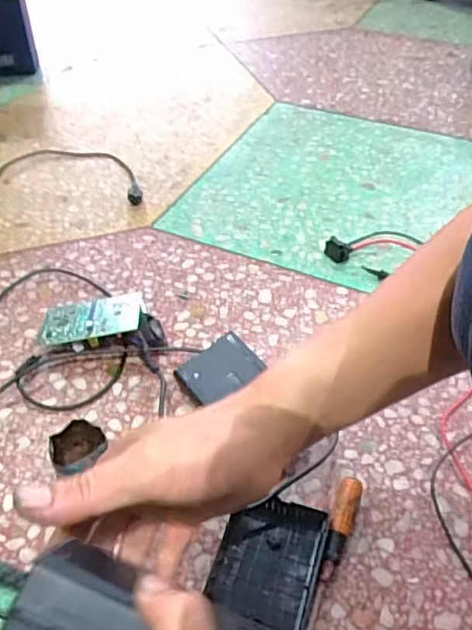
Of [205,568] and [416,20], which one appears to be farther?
[416,20]

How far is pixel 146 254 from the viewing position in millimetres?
870

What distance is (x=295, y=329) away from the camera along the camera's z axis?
2.445ft

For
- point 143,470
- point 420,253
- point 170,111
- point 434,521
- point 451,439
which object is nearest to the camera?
point 143,470

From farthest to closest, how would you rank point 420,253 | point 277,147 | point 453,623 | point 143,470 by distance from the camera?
point 277,147, point 453,623, point 420,253, point 143,470

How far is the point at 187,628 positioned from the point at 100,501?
0.073 m

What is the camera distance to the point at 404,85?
4.503ft

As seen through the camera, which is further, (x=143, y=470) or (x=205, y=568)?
(x=205, y=568)

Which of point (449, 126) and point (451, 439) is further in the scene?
point (449, 126)

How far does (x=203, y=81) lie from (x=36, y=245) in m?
0.669

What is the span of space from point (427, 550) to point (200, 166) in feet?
2.561

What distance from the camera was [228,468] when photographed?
27.8cm

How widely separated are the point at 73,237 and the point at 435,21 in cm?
133.5

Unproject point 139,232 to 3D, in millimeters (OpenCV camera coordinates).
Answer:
(-151, -127, 908)

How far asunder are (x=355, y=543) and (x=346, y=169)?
711 mm

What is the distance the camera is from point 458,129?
3.938 ft

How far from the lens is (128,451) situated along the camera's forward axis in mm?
279

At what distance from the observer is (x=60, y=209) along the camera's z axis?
0.964 meters

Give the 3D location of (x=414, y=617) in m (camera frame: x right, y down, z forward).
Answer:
(0.152, 0.256, 0.486)

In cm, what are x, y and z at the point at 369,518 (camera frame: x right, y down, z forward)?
(12.7, 19.4, 54.9)

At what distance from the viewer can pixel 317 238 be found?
89.3 centimetres

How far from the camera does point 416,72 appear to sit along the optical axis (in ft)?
4.678

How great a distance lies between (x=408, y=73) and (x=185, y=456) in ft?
4.563
